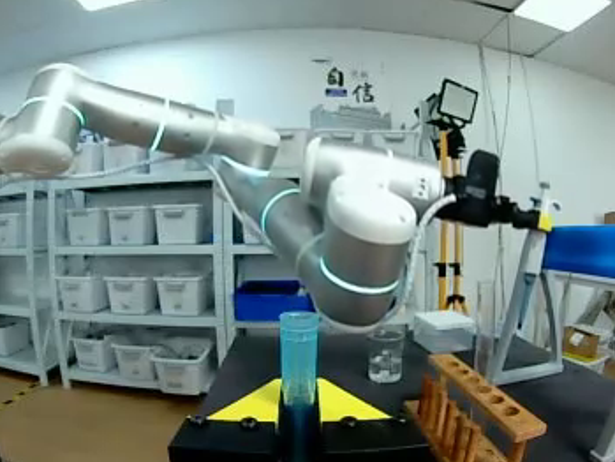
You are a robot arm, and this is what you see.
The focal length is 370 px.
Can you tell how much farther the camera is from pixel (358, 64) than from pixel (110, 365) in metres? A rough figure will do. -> 0.6 m
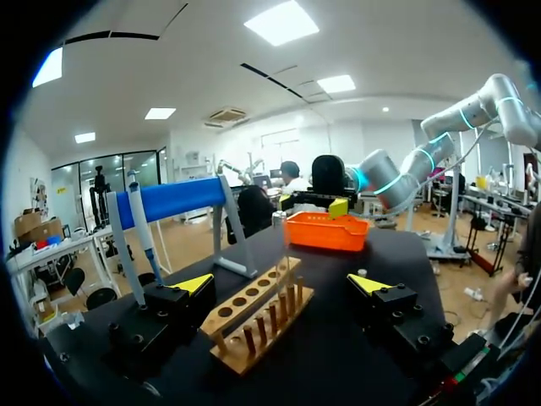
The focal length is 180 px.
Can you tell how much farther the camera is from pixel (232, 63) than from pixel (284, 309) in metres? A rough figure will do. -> 1.5 m
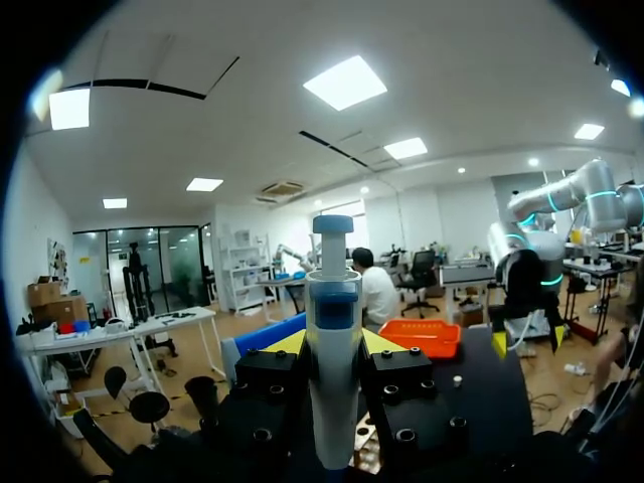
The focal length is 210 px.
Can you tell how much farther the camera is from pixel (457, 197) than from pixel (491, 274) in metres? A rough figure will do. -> 2.9 m
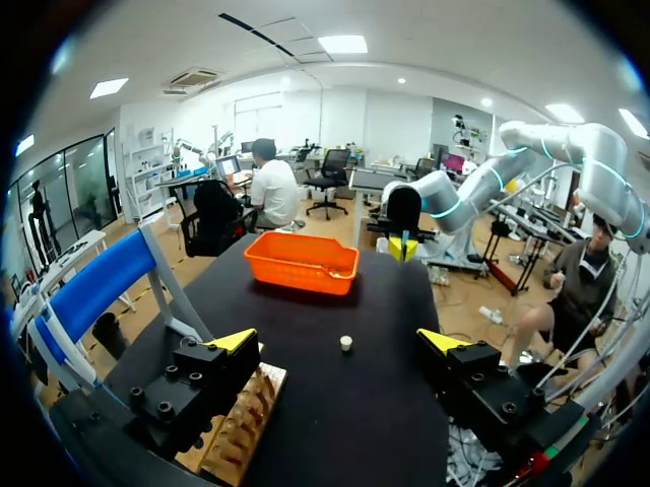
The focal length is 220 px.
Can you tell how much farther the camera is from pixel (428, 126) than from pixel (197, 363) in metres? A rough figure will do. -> 4.0 m
